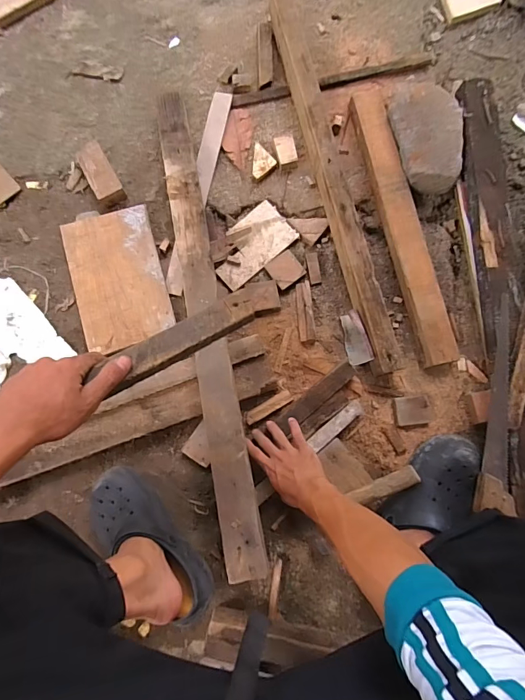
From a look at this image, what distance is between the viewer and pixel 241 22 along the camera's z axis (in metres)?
0.886

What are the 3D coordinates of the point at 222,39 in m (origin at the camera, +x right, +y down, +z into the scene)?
(-0.085, -0.658, 0.875)

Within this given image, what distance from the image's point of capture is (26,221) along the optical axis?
2.633ft

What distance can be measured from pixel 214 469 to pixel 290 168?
60.2 cm

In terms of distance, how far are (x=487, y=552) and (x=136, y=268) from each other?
2.341 ft

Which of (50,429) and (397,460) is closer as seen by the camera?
(50,429)

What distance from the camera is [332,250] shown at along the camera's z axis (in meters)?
0.830

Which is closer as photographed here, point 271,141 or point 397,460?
point 397,460

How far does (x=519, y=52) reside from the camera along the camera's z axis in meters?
0.895

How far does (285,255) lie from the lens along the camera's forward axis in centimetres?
81.6

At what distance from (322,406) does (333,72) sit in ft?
2.307

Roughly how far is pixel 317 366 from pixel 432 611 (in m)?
0.477

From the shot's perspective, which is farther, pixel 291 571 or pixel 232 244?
pixel 232 244

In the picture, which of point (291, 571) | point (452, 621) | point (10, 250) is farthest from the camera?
point (10, 250)

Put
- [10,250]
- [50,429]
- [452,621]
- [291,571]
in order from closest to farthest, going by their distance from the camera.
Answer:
[452,621] → [50,429] → [291,571] → [10,250]

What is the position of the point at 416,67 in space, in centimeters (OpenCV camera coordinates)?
(32.6, -59.9, 88.5)

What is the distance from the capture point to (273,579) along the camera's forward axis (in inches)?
27.39

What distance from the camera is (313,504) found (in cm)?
53.7

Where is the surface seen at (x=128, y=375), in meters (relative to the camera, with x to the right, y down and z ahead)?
(-0.139, 0.027, 0.417)

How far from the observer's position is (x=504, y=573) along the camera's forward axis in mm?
464

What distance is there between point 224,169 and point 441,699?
837 millimetres

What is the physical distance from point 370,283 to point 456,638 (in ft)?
1.835

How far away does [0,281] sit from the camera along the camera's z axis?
0.768 meters
